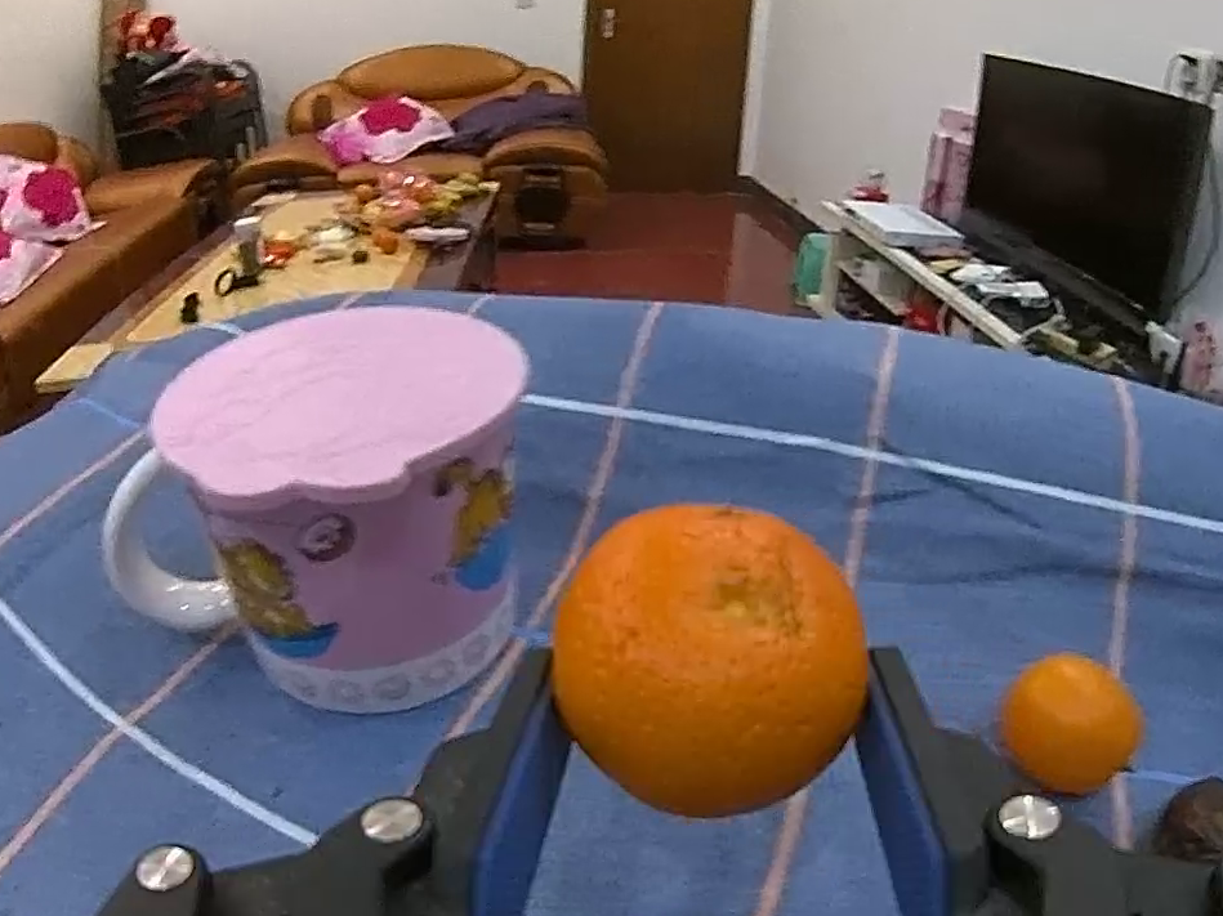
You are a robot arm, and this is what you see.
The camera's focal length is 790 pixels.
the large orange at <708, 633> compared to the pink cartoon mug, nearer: the large orange
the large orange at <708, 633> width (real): 4.2 cm
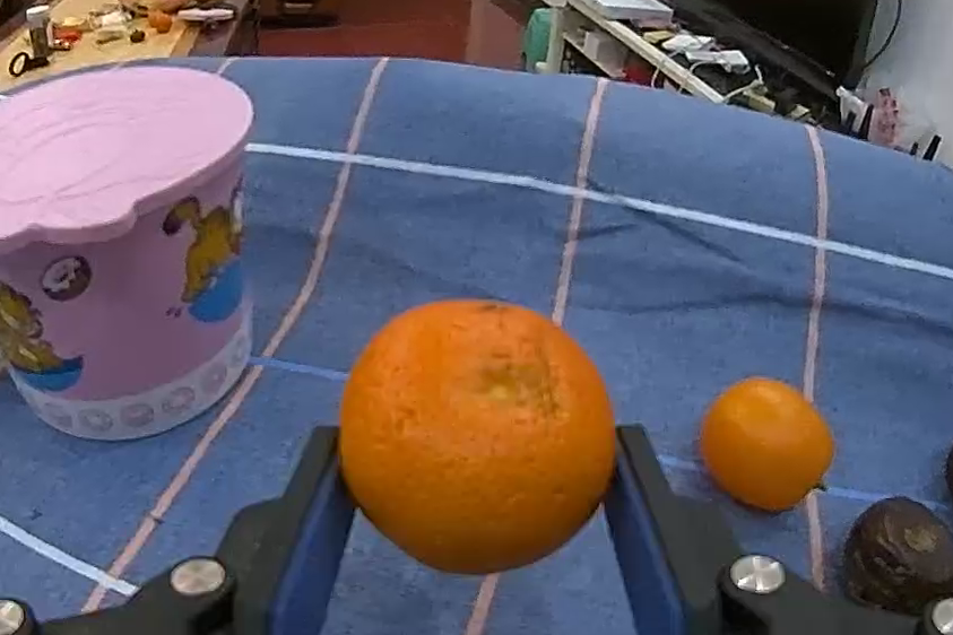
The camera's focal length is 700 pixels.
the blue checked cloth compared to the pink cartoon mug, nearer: the pink cartoon mug
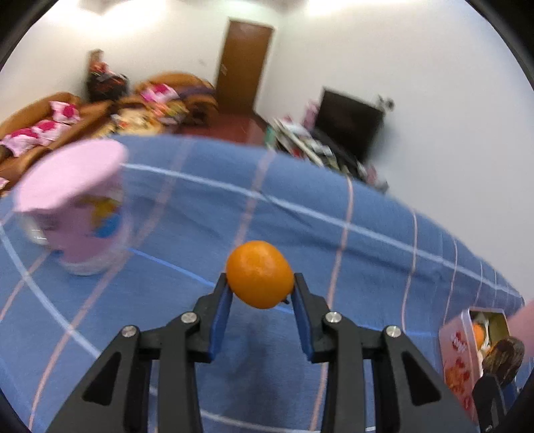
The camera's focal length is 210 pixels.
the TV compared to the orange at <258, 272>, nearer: the orange
